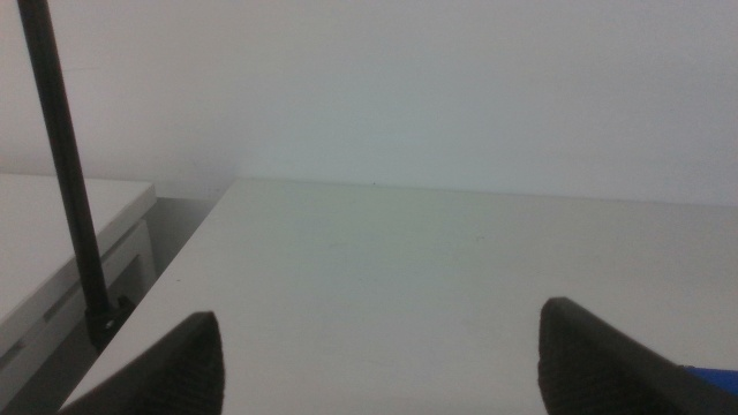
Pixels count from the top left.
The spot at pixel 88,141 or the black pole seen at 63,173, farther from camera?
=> That would be the spot at pixel 88,141.
